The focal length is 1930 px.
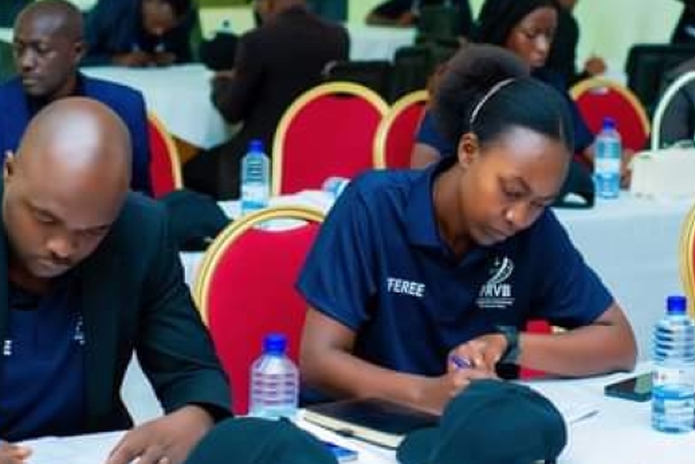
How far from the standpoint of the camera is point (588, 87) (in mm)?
6826

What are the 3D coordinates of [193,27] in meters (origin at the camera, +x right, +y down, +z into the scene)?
(-0.86, -1.15, 10.86)

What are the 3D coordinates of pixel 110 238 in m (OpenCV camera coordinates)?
(-0.35, 0.01, 2.86)

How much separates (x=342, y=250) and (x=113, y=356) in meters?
0.56

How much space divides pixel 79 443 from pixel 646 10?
29.7ft

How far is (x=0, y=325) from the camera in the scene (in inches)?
108

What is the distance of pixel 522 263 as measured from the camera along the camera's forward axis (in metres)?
3.39

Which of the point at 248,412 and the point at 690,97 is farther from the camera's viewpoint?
the point at 690,97

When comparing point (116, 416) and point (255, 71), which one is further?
point (255, 71)

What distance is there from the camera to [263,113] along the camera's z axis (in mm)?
7817

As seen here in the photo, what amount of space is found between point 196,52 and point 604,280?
5.83 metres

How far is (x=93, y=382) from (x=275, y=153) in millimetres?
2976

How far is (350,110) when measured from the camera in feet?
19.8

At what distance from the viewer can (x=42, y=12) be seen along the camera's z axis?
5.16 m

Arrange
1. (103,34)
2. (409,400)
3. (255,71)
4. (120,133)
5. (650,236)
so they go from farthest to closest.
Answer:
1. (103,34)
2. (255,71)
3. (650,236)
4. (409,400)
5. (120,133)

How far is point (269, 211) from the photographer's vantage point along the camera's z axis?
12.1 feet

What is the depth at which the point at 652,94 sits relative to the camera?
8.83 m

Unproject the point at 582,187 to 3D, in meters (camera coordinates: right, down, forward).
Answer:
(0.66, -0.13, 5.35)

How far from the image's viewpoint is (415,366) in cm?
336

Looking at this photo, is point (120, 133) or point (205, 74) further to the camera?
point (205, 74)

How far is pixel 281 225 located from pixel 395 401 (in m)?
0.71

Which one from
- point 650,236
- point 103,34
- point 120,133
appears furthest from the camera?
point 103,34

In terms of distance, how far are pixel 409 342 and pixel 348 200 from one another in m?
0.27
